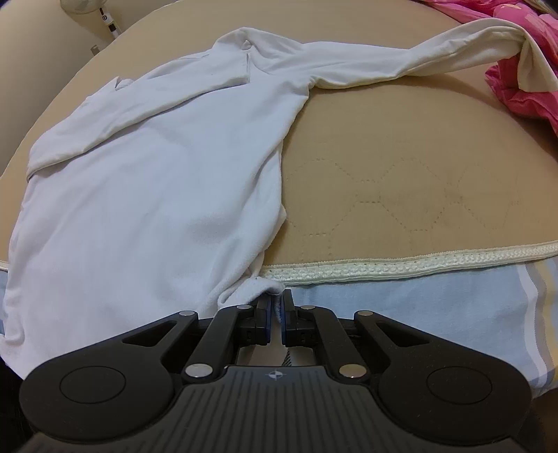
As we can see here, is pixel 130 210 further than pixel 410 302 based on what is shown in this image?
Yes

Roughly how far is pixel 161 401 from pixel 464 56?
44.4 centimetres

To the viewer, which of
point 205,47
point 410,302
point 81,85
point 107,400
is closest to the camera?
point 107,400

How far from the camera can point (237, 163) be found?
0.231 meters

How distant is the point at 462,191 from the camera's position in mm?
202

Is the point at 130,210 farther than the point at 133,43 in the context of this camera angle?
No

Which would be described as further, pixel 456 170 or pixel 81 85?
pixel 81 85

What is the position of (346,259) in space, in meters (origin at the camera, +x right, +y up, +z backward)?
(0.051, -0.017, -0.190)

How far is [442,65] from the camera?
25.3 centimetres

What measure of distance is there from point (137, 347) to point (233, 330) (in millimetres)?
33

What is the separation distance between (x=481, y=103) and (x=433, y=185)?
229 mm

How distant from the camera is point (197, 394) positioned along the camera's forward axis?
48 millimetres

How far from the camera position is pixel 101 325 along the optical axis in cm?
18.4

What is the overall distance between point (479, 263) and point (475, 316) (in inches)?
1.78

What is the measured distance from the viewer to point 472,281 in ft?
0.542

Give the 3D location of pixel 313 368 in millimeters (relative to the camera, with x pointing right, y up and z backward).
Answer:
(9, -33, -59)

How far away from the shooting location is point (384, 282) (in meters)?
0.181

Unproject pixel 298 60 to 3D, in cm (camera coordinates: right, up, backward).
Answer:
(2.8, 25.0, -30.9)

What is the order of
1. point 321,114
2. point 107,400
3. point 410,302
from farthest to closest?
point 321,114 > point 410,302 > point 107,400

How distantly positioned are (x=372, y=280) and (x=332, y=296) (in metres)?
0.033

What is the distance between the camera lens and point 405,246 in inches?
7.40

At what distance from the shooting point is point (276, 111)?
0.840 feet
